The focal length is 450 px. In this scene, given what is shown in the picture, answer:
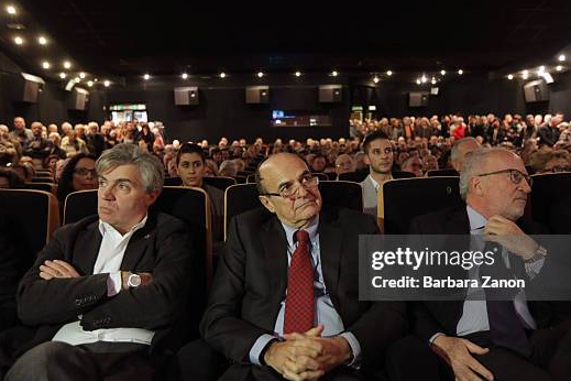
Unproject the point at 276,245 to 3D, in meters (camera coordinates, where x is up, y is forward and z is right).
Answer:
(-0.22, 1.82, -0.03)

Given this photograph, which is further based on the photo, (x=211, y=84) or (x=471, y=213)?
(x=211, y=84)

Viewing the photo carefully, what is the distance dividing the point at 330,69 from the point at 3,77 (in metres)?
10.3

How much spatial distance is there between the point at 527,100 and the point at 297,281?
1857 cm

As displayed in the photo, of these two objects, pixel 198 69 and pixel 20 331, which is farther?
pixel 198 69

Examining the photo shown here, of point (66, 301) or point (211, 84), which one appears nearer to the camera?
point (66, 301)

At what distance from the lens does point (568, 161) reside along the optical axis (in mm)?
3596

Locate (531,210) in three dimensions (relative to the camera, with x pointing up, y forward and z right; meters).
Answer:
(-0.11, 2.33, 1.29)

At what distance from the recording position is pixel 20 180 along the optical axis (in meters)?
3.37

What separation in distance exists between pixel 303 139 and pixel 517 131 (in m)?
7.75

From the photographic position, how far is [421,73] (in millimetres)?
17860

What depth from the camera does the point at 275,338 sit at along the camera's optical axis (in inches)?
64.0

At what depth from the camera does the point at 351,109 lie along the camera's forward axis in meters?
18.4

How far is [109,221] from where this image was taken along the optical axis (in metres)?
1.94

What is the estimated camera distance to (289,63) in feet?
49.1

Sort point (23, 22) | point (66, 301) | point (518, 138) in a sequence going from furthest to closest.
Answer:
point (518, 138), point (23, 22), point (66, 301)

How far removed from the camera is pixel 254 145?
39.7ft

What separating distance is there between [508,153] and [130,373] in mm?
1728

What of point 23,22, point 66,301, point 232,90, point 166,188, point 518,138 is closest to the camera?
point 66,301

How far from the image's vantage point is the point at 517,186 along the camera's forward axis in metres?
1.82

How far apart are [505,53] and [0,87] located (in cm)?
1453

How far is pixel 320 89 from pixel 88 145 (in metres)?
9.17

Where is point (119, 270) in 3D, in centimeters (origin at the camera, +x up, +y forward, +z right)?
(-33, 189, -69)
